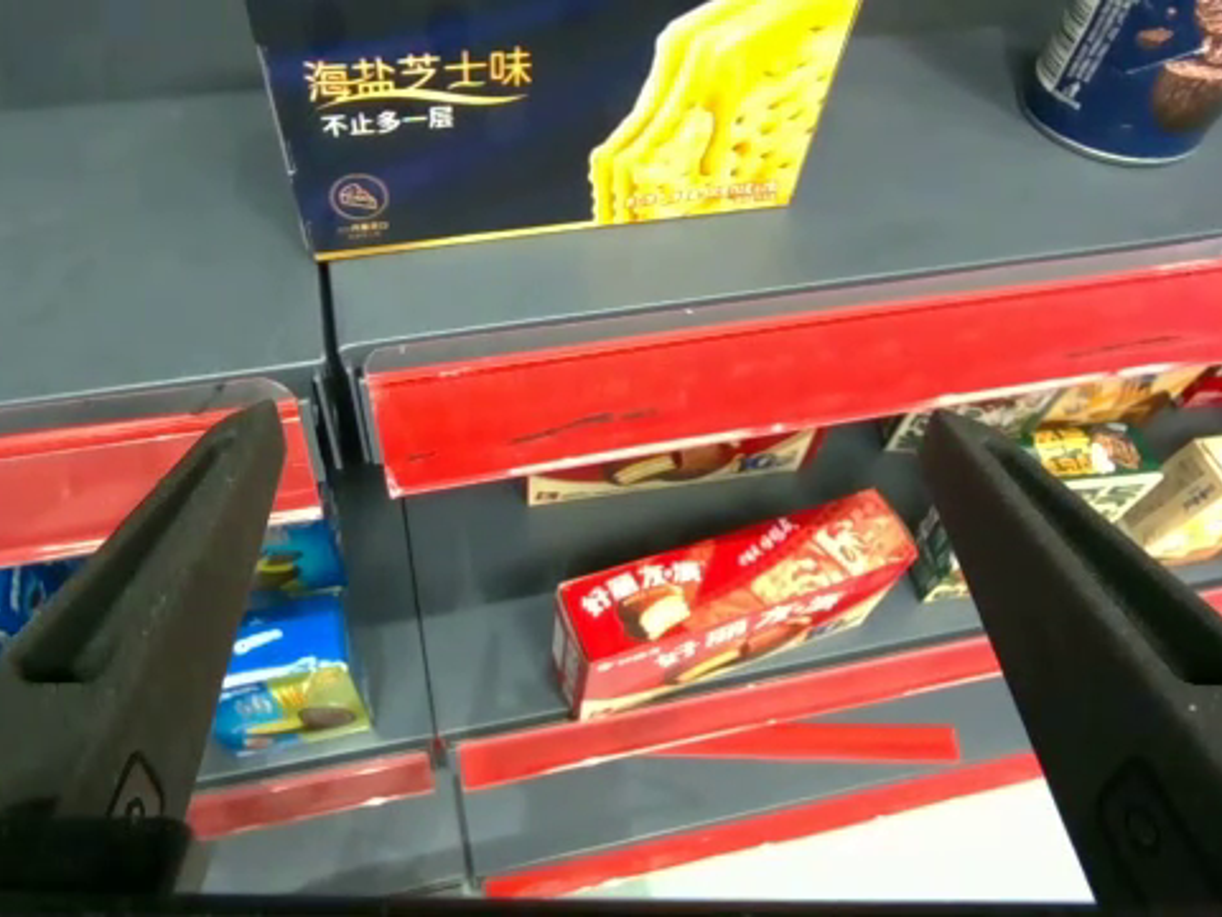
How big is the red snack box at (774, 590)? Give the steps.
True size: about 23.2 cm
Edge pixels: (555, 657), (916, 547)
Size in pixels = sqrt((916 - 555)^2 + (657 - 547)^2) = 377 px
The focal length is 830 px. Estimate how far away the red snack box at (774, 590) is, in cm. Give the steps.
Distance = focal length * true size / size in pixels = 830 * 23.2 / 377 = 51.1 cm
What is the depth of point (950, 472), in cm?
11.1
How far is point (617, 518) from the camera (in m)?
0.622
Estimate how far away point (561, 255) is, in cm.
23.7
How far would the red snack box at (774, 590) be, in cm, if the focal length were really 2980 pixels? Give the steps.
Distance = focal length * true size / size in pixels = 2980 * 23.2 / 377 = 183.4 cm
